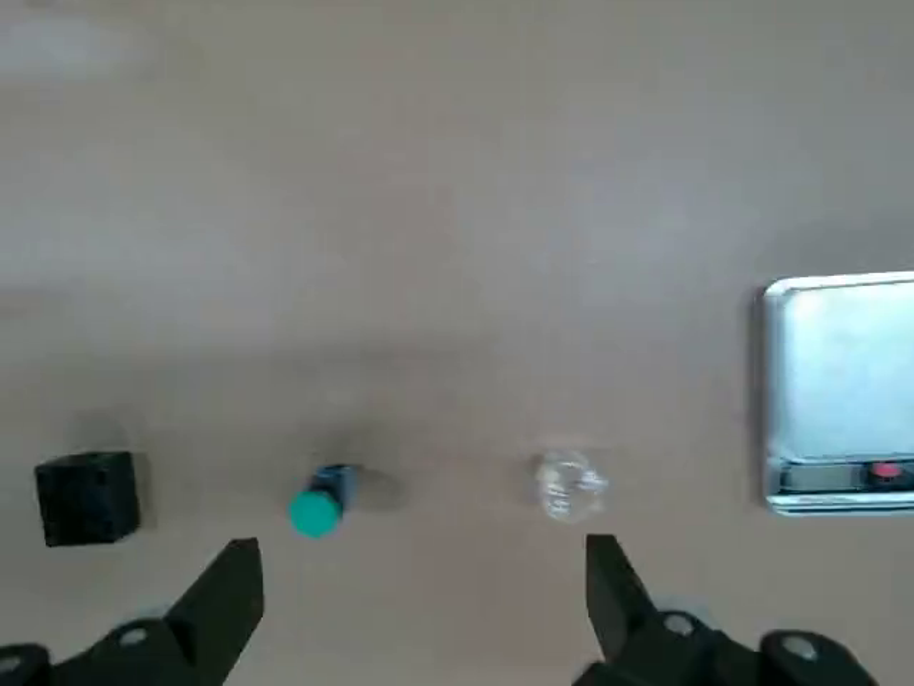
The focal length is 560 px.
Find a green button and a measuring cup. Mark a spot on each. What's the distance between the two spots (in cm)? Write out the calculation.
Green button: pixel (317, 506), depth ≈ 43.3 cm
Measuring cup: pixel (569, 483), depth ≈ 49.5 cm
Offset in the image plane ≈ 20.9 cm
Depth offset = 49.5 - 43.3 = 6.2 cm
Straight-line distance = √(offset in the image plane² + depth offset²) = √(20.9² + 6.2²) = 21.8 cm
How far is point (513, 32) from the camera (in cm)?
46.3
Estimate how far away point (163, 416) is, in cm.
51.6
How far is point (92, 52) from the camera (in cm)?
48.9
